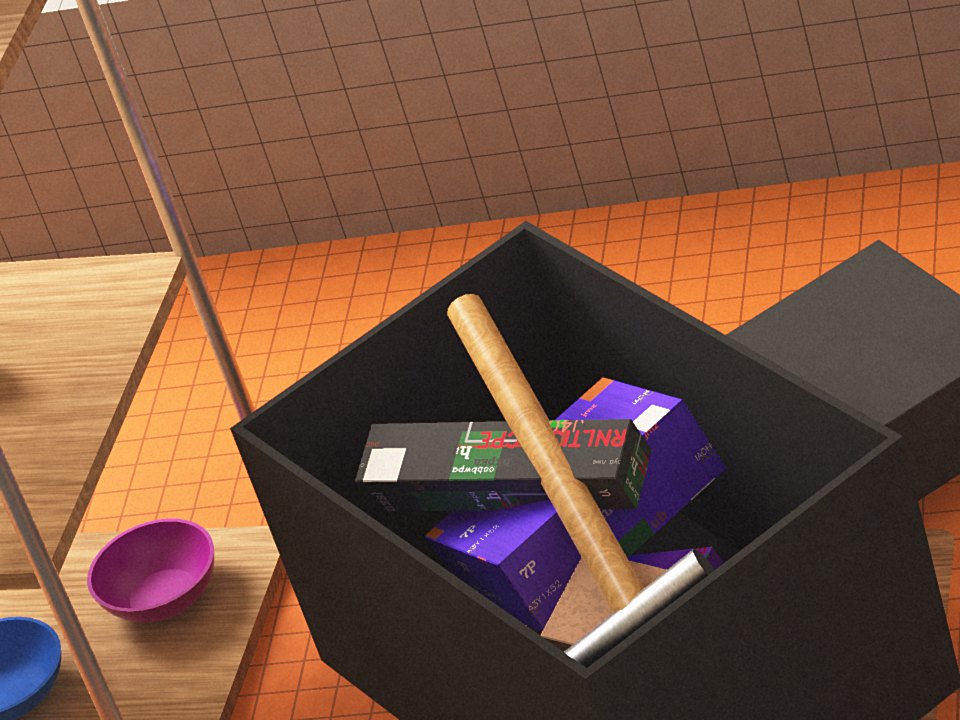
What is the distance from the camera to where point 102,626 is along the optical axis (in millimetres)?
2611

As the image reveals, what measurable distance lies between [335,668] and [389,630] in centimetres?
15.4

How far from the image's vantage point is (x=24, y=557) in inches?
89.63

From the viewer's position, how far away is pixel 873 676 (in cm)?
230.9

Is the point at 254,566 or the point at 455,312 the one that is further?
the point at 254,566

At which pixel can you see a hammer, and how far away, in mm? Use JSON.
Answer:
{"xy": [570, 493], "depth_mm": 2320}

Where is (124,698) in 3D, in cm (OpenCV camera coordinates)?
(-24.9, 23.7, 254.6)

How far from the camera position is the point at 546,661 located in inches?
85.78

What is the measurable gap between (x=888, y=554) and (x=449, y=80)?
69.1 centimetres

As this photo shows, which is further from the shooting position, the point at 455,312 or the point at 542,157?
the point at 542,157

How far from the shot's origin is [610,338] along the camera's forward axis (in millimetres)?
2487

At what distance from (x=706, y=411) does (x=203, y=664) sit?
1.340ft

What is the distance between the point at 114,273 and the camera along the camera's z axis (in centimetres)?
248.7

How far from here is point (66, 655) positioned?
2.597 meters

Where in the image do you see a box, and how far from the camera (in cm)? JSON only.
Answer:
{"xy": [496, 465], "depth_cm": 236.1}

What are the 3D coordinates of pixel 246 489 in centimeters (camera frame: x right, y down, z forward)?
(-17.4, 9.7, 271.1)

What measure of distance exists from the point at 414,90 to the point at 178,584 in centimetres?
45.1

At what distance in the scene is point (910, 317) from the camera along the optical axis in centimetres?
254.2

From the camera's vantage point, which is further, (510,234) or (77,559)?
(77,559)
